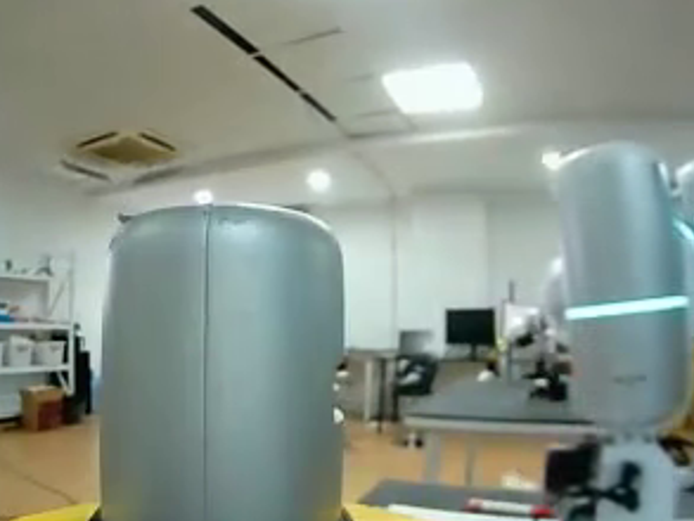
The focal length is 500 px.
From where the picture was taken, the probe at (219,422) is about 77 millimeters away.
The distance between the lens and the spot at pixel (572,261) is 336 millimeters.
The spot at pixel (8,446) has a depth from the camera of 2997 millimeters.
From the lens, the spot at pixel (268,285) is about 85 millimeters away.
The spot at pixel (463,417) is at a depth of 1585 millimeters.
Taking depth into account, the spot at pixel (572,261) and the probe at (219,422) are 319 millimeters apart.
The spot at pixel (607,152) has a depth from the camera of 318 millimeters.
